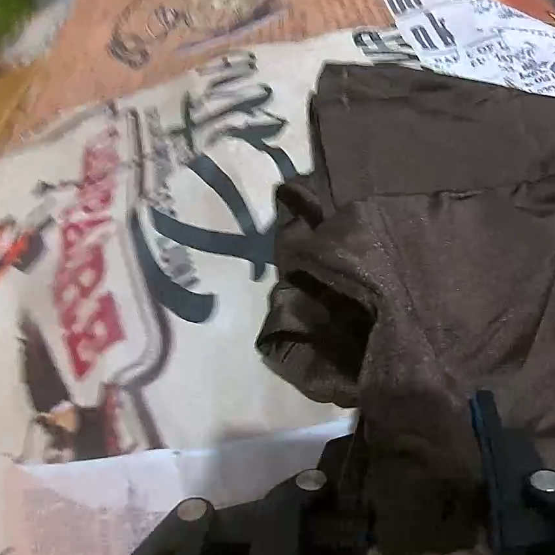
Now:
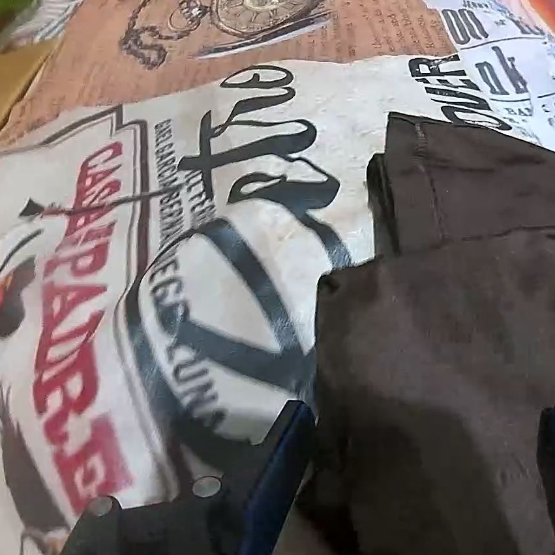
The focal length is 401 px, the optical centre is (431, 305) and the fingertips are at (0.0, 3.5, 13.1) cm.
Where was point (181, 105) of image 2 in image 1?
[164, 92]
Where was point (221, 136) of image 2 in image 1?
[199, 108]
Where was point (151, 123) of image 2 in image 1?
[140, 108]
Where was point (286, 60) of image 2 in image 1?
[250, 46]
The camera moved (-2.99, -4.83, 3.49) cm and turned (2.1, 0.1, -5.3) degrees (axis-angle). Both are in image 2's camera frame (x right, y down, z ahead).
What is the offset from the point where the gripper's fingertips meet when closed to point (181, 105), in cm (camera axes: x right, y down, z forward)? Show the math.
Match in image 1: (164, 92)
Lens distortion: too large to triangulate
Estimated depth ≈ 22.0 cm
Right of the camera ≈ -17.9 cm
Down from the camera ≈ -14.3 cm
Offset = (right, down, depth) - fingertips = (-17.9, -14.3, 22.0) - (0.0, 3.5, 13.1) = (-17.9, -17.8, 8.9) cm
Between the fingers? no
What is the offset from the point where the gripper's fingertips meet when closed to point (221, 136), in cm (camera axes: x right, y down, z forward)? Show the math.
Match in image 1: (199, 108)
Lens distortion: too large to triangulate
Estimated depth ≈ 19.5 cm
Right of the camera ≈ -12.2 cm
Down from the camera ≈ -9.8 cm
Offset = (right, down, depth) - fingertips = (-12.2, -9.8, 19.5) - (0.0, 3.5, 13.1) = (-12.2, -13.3, 6.4) cm
Between the fingers? no
